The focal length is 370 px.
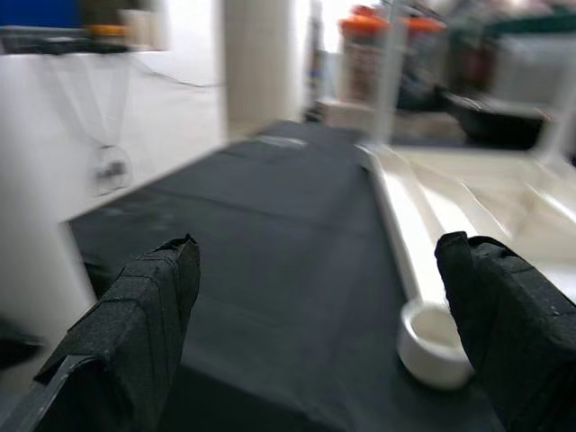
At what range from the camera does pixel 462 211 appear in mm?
499

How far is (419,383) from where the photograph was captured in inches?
11.13

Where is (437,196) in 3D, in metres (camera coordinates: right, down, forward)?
(0.226, -0.025, 0.547)

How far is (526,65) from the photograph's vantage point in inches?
31.38

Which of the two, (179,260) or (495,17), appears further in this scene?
(495,17)

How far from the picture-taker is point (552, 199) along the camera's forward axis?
1.738 feet

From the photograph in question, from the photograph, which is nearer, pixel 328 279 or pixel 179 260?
pixel 179 260

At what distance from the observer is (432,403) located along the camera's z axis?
267mm

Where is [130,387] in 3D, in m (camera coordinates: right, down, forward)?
(-0.027, 0.031, 0.065)

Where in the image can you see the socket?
(431, 337)

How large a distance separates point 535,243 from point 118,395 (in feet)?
1.546

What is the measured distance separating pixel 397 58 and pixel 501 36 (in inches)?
15.66

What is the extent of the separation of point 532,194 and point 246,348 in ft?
1.574

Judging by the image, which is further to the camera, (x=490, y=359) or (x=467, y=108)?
(x=467, y=108)

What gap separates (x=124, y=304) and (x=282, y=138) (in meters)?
0.874

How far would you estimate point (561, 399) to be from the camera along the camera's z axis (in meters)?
0.062

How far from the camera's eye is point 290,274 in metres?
0.410

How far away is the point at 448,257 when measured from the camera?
0.097 metres
